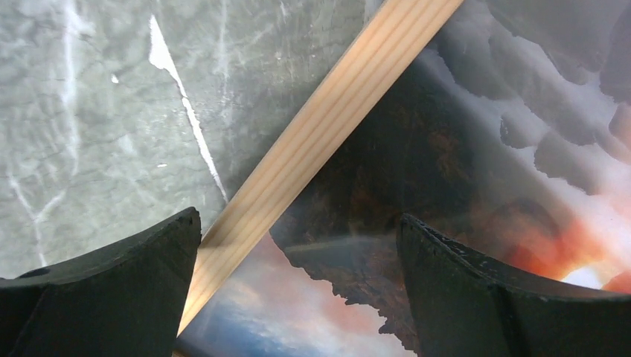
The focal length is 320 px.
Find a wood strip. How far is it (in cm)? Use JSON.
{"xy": [408, 20], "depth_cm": 11.3}
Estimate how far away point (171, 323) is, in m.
0.12
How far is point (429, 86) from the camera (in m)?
0.14
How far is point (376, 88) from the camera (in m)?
0.12
